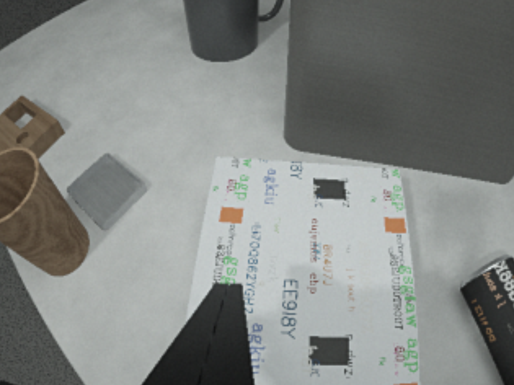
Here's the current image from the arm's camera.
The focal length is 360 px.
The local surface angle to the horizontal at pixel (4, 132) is 0°.
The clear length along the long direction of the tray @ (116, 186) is 0.063 m.
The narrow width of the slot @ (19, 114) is 0.027 m.
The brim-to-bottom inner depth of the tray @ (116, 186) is 0.009 m.
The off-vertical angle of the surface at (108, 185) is 90°.
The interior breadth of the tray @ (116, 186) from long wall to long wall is 0.056 m.
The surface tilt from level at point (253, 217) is 0°.
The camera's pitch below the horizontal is 57°.
